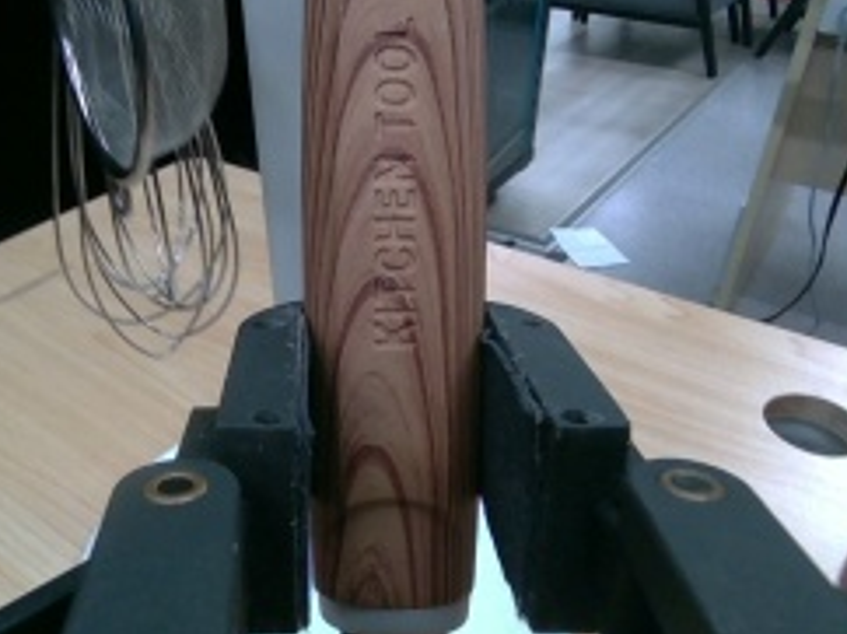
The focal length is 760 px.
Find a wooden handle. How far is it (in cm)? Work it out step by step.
Pixel: (393, 40)
Edges: (306, 281), (481, 281)
Size in pixels = 481 - 306 = 175 px
True size ≈ 2.2 cm
Depth = focal length · true size / size in pixels = 760 · 2.2 / 175 = 9.6 cm
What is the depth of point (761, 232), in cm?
151.7
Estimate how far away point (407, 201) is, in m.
0.092
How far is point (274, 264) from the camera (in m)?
0.233
